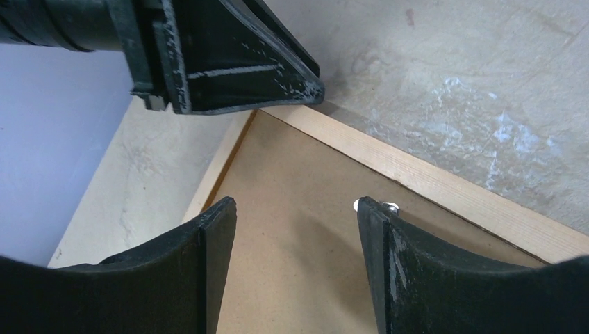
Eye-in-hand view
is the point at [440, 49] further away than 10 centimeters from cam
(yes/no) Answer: yes
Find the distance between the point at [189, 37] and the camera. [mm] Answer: 147 millimeters
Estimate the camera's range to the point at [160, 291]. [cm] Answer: 6.9 centimeters
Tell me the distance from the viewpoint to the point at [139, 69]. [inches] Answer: 5.8 inches
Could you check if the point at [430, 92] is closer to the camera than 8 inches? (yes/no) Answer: yes
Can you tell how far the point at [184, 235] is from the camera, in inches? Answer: 3.7 inches
